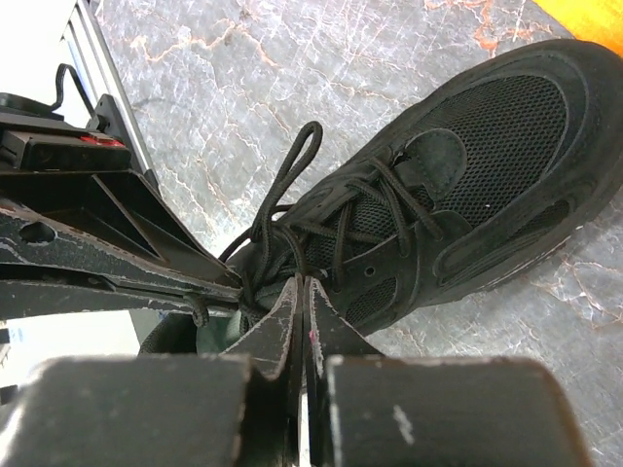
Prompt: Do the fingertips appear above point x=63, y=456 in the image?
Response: yes

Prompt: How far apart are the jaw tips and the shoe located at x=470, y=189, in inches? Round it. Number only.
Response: 3

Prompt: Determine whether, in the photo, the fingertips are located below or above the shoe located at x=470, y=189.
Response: below

